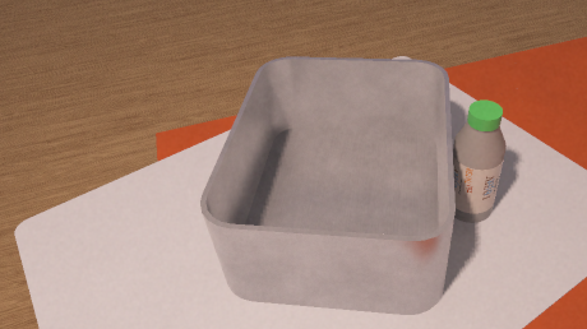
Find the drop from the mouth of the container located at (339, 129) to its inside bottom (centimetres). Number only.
10.2
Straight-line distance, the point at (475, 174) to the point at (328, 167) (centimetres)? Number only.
18.1
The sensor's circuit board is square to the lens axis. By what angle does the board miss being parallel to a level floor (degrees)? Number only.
47
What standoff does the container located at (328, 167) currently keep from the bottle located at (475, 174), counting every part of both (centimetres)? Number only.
0.4
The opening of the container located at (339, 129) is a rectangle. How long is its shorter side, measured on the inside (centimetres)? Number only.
20.2
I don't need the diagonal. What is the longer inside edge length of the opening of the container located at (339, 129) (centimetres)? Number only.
24.5
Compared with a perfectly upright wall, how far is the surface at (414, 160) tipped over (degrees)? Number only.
90
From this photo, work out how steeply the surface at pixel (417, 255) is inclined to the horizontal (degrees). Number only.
90
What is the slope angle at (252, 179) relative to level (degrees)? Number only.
89
